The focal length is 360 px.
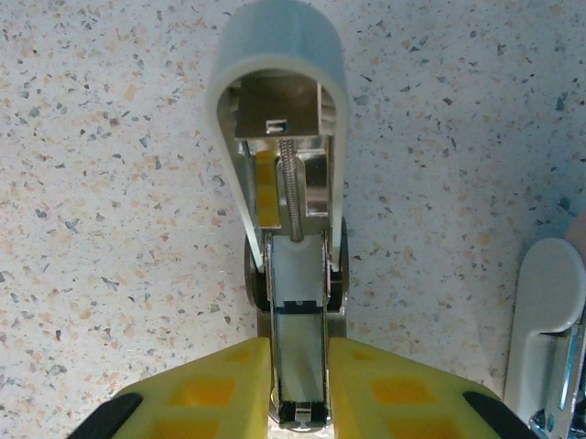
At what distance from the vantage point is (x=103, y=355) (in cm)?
12.1

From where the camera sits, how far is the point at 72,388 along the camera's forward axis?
12.2 cm

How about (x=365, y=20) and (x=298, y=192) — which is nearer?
(x=298, y=192)

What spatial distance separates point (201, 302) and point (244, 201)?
0.058m

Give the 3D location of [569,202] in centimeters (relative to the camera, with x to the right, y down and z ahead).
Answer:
(8.6, -0.6, 11.1)

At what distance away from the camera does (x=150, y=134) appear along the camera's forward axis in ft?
0.394

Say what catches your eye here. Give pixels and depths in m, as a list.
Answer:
- bright channel (298,338): 0.098 m
- pale grey plastic-and-steel stapler (298,265): 0.095 m

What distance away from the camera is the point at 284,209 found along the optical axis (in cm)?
8.7

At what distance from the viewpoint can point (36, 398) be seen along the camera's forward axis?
12.3 cm

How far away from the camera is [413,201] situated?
11.4cm

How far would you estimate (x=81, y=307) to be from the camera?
12.2 cm

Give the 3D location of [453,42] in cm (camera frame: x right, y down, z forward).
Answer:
(5.1, -5.8, 11.4)

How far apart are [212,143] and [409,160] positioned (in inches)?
2.53

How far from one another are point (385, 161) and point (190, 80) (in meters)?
0.070

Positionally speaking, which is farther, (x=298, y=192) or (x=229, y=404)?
(x=298, y=192)

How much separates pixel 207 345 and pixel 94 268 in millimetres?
47

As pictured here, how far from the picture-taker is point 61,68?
0.401 feet

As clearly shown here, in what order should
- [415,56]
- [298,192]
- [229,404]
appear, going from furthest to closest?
[415,56] > [298,192] > [229,404]
